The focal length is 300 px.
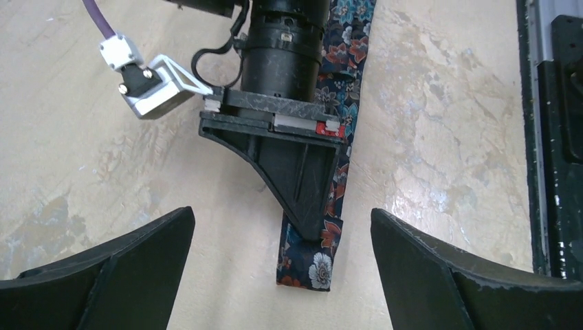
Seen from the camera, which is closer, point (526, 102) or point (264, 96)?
point (264, 96)

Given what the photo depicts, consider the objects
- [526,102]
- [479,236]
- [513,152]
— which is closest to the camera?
[479,236]

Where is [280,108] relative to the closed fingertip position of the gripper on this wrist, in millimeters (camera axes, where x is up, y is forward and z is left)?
(63, 49, 2)

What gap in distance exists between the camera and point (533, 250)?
27.1 cm

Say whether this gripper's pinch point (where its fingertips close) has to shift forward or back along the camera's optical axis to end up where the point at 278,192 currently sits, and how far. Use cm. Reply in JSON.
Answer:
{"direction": "forward", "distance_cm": 7.3}

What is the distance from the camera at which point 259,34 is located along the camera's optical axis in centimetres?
20.2

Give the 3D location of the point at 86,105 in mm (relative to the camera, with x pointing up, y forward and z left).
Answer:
(64, 312, 222)

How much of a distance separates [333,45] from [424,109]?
0.410ft

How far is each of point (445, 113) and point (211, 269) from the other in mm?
286

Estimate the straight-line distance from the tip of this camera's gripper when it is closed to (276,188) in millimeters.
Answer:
75

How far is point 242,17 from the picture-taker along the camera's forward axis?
0.219 meters

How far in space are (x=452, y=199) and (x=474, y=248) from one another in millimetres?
48

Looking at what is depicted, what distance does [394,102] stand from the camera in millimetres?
326

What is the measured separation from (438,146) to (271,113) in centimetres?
19.7

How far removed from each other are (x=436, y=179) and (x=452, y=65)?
149 mm

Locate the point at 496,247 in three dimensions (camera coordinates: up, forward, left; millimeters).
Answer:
(-76, 271, -186)

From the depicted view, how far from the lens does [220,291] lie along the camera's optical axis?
25.0cm

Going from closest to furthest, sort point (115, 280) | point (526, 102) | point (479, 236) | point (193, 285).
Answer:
point (115, 280) → point (193, 285) → point (479, 236) → point (526, 102)

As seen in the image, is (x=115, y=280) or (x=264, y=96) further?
(x=264, y=96)

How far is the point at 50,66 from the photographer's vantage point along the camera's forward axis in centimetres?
32.8

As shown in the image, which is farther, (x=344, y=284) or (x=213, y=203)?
(x=213, y=203)

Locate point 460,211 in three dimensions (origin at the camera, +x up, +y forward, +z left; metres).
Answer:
(-0.044, 0.283, -0.159)

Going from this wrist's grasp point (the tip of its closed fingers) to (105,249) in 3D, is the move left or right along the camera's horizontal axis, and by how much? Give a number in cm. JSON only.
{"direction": "left", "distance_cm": 5.2}

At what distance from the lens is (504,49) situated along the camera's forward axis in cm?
35.9

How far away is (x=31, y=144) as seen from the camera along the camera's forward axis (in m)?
0.293

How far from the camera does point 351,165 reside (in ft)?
0.973

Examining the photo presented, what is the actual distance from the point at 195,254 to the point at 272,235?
69mm
